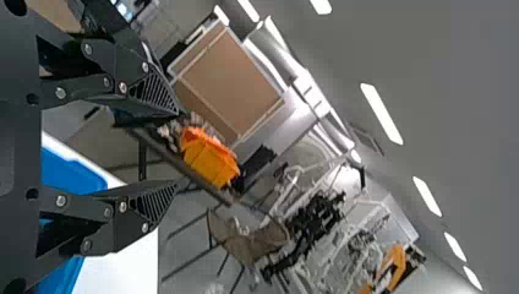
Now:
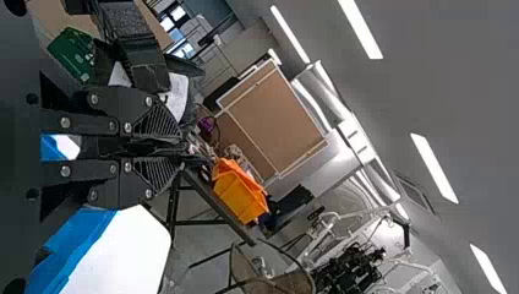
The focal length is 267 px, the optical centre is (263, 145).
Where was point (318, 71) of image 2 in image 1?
[269, 29]
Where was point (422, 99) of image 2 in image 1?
[369, 50]
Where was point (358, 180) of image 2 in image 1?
[315, 134]
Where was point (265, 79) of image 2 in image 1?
[216, 41]
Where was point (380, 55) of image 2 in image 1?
[328, 9]
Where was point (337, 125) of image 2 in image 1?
[292, 82]
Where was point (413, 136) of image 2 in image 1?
[362, 87]
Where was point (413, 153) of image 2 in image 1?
[362, 102]
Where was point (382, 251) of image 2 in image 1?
[343, 195]
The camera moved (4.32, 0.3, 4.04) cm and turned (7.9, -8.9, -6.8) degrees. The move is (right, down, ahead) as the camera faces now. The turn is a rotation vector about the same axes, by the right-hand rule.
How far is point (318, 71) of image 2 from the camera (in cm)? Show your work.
In image 1: (269, 29)
Lens distortion: small
Corrected for the turn = (269, 29) rotated by (-7.9, 8.9, 6.8) degrees = (321, 73)
Shift in x = 321 - 318 = 3 px, too small to triangulate
Estimated depth ≈ 447.3 cm
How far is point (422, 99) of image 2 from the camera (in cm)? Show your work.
In image 1: (369, 50)
Lens distortion: small
Corrected for the turn = (369, 50) rotated by (-7.9, 8.9, 6.8) degrees = (425, 100)
Shift in x = 425 - 422 = 3 px, too small to triangulate
Estimated depth ≈ 298.2 cm
